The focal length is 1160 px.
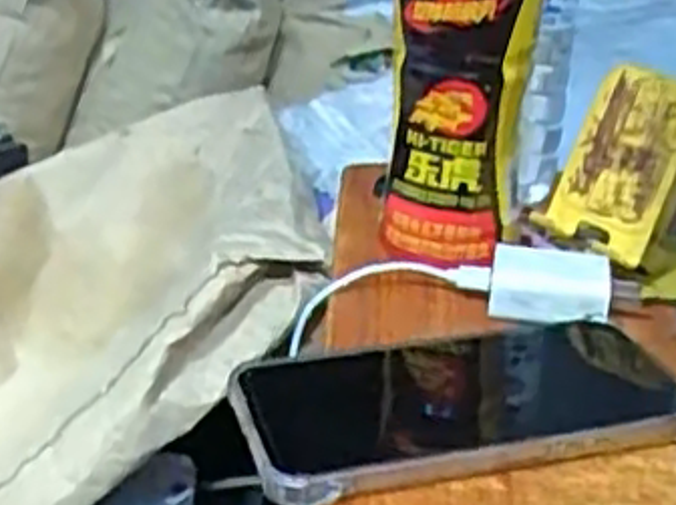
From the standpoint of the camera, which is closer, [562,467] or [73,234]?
[562,467]

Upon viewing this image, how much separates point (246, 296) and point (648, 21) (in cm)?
59.9

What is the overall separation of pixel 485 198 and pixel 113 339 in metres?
0.338

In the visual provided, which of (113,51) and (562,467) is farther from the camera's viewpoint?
(113,51)

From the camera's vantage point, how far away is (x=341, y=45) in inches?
55.56

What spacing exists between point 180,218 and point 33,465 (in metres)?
0.194

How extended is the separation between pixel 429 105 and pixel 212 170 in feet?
1.063

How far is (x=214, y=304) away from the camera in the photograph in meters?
0.699

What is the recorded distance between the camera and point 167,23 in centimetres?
143.8

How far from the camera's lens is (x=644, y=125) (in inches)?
21.10

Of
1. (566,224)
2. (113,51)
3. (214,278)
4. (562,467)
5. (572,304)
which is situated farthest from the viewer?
(113,51)

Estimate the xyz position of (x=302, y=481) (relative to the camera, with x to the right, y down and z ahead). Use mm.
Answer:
(-12, 76, 389)

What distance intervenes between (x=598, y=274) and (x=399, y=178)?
0.107 metres

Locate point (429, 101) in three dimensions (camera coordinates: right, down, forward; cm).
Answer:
(4.2, -6.8, 52.5)

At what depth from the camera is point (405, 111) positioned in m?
0.541

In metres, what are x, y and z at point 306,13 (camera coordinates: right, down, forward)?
(-0.038, -0.297, 1.443)

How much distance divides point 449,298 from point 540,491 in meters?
0.150

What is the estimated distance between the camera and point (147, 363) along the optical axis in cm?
68.9

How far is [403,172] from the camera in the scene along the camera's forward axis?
0.563m

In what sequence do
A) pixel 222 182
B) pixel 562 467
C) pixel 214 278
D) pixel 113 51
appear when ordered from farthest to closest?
pixel 113 51
pixel 222 182
pixel 214 278
pixel 562 467

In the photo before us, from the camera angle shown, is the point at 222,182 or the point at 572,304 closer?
the point at 572,304

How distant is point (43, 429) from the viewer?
783mm

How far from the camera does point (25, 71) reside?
154.4cm
